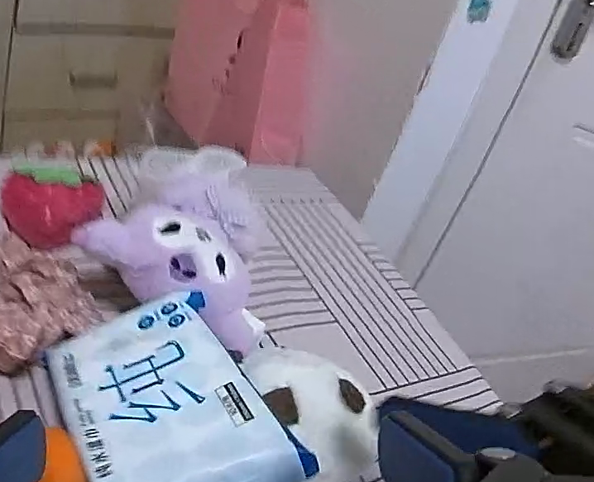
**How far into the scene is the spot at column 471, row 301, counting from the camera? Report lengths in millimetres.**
979

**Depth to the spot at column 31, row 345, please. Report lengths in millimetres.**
259

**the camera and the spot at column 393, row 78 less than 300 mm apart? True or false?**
False.

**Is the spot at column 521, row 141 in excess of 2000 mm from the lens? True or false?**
False.

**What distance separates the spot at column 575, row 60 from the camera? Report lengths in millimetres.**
738

